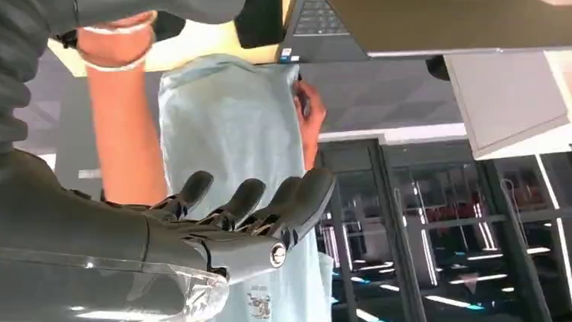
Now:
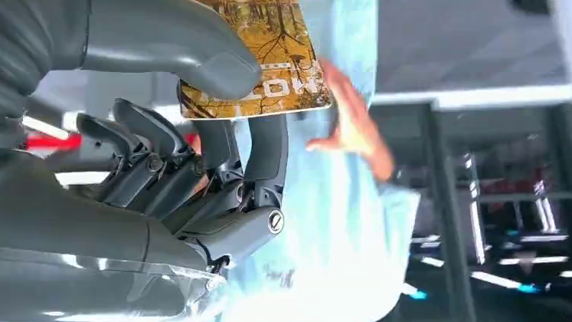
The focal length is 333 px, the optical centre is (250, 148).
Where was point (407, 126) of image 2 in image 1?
[359, 159]
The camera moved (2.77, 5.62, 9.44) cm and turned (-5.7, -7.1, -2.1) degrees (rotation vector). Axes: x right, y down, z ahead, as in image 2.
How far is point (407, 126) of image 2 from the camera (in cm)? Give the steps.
Same point in image 1: (359, 159)
Lens distortion: small
Without the rotation = (359, 159) rotated by (5.7, 7.1, 2.1) degrees = (407, 131)
Shift in y = 131 - 126 = 5 px, too small to triangulate
Depth: about 412.6 cm
